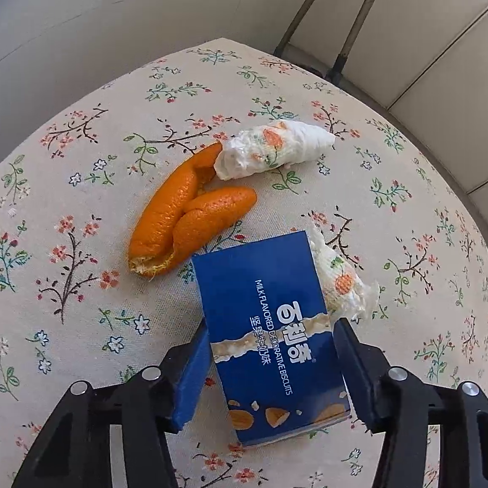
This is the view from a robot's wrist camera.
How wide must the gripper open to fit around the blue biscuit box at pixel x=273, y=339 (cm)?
5.3cm.
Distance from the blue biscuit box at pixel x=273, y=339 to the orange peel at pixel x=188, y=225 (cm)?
6.5cm.
